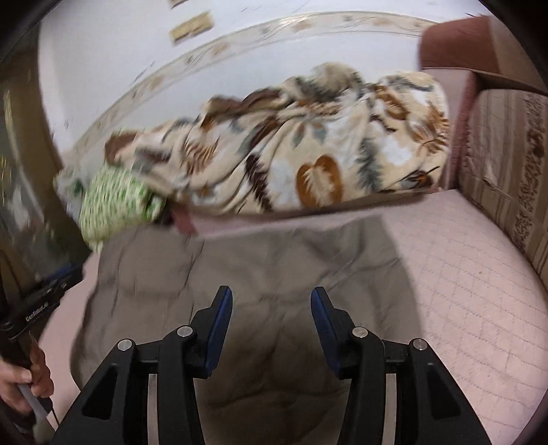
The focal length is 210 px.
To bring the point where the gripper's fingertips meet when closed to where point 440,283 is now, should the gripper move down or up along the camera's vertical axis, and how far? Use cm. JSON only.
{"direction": "down", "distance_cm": 3.9}

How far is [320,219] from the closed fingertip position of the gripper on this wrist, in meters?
0.37

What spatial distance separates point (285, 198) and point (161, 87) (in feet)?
2.31

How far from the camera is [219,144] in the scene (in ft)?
1.71

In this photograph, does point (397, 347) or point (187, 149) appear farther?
point (187, 149)

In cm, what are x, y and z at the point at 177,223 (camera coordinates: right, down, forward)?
(-29.2, -3.7, 61.2)

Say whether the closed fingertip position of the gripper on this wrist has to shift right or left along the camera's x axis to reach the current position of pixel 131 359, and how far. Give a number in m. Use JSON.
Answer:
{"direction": "left", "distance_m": 0.051}

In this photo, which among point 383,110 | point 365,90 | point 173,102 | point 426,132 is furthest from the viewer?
point 173,102

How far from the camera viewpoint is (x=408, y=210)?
1.335ft

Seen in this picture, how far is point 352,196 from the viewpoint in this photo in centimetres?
42.6

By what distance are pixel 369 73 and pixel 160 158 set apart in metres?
0.74

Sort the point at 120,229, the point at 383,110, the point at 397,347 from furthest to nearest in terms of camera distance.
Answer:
the point at 120,229 → the point at 383,110 → the point at 397,347

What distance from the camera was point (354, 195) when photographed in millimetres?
422

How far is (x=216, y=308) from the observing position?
0.09 meters

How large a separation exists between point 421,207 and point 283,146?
35.7cm

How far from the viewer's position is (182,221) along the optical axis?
60.0 centimetres

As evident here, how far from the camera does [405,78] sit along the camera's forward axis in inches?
14.93

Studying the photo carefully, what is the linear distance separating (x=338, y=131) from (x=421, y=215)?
0.869 ft

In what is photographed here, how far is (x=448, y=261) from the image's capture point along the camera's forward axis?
26.4 cm

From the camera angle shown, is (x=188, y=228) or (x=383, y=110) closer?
(x=383, y=110)

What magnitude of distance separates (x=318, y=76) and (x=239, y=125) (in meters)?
0.27

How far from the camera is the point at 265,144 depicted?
46.6 centimetres

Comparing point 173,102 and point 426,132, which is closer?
point 426,132

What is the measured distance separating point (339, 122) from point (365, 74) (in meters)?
0.35

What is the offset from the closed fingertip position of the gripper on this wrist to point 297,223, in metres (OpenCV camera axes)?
(0.063, -0.065, 0.362)

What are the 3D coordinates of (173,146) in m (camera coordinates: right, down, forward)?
(-0.285, -0.261, 0.532)

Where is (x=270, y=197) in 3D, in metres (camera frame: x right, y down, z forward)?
(0.000, -0.090, 0.493)
